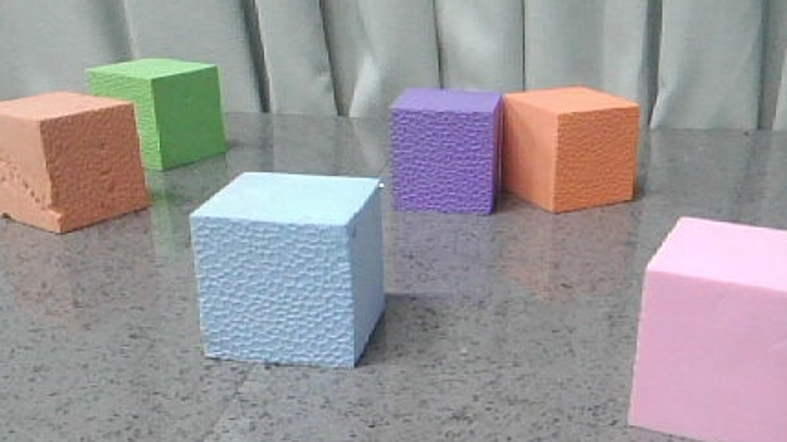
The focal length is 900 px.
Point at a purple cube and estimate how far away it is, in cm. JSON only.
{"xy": [444, 131], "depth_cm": 51.3}
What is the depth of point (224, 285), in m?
0.34
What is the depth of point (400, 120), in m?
0.51
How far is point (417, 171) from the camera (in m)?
0.53
